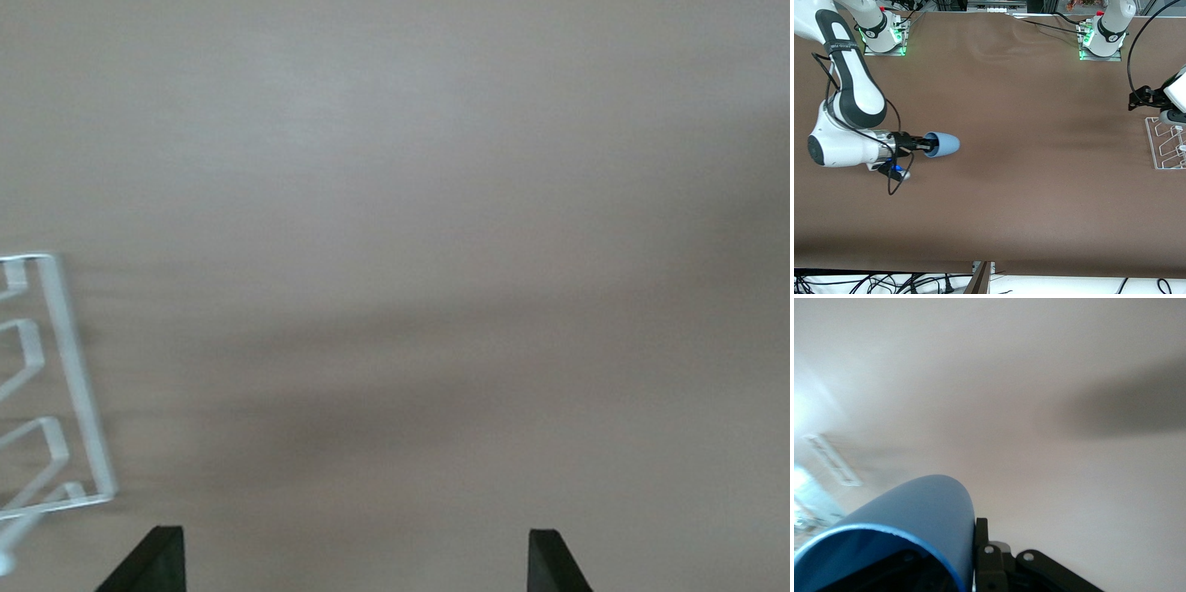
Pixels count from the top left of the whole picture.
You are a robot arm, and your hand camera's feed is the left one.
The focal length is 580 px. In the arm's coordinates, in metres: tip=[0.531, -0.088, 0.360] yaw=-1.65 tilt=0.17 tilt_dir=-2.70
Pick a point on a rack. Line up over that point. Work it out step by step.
Rack: pixel (70, 386)
Going straight down, the gripper lands at: (350, 295)
Gap right in the image ≈ -0.248 m
Gap up in the image ≈ -0.071 m
Image right, in the arm's axes = (cos(yaw), sin(yaw)) = (cos(-1.65), sin(-1.65)) = (-0.079, -0.997)
Image up, in the arm's axes = (-sin(yaw), cos(yaw)) = (0.997, -0.079)
Move = gap right × image right + gap up × image up = -0.248 × (-0.079, -0.997) + (-0.071) × (0.997, -0.079) = (-0.051, 0.253) m
Goal = tip + move = (0.531, -0.088) + (-0.051, 0.253) = (0.480, 0.165) m
Length of the move = √((-0.051)² + 0.253²) = 0.258 m
Lined up to begin with (within 0.02 m)? 0.258 ≥ 0.02, so no
